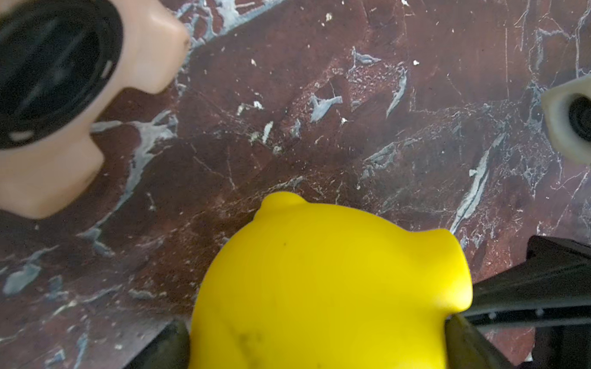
**Which is the more faraway one, pixel column 131, row 364 or pixel column 287, row 145?**
pixel column 287, row 145

**what is distance of pixel column 289, row 72 to the camera
Use cm. Leave out the unit.**
16.4

**Please compute the straight-line distance between pixel column 289, row 72 and pixel column 116, row 363. Use cm. Leave out the unit.**
15.9

**How far away from the viewer does pixel column 479, row 20 sit in cm? Leave out the unit.**
22.6

